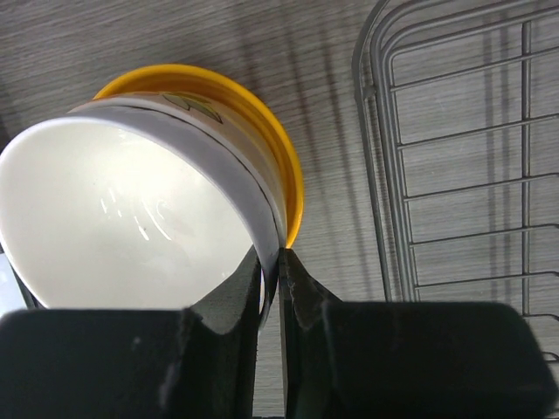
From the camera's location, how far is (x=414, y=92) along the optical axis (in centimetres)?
18.8

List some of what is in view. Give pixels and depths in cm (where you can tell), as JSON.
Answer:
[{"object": "white bowl", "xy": [131, 227], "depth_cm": 18.1}, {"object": "rack", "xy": [455, 147], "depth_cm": 19.6}, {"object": "yellow-orange bowl", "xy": [253, 132]}]

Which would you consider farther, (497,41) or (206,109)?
(497,41)

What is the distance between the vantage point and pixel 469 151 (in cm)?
19.6

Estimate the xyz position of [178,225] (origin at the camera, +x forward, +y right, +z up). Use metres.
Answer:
(0.188, -0.056, -0.008)

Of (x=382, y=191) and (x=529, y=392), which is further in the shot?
(x=382, y=191)

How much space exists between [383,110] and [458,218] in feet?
0.274

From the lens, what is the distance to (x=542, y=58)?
17.3 cm

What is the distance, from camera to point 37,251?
0.500 feet

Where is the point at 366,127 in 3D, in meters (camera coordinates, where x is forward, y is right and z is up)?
(0.199, 0.050, 0.049)

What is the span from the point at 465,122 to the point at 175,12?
0.569ft

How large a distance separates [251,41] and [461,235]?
0.174 m

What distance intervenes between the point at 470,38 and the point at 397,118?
0.051 m

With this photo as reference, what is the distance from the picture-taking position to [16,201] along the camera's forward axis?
5.50 inches

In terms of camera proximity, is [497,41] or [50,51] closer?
[497,41]

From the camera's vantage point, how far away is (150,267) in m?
0.184

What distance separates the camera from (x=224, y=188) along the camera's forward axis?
4.69 inches

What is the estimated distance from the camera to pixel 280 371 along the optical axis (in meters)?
0.290
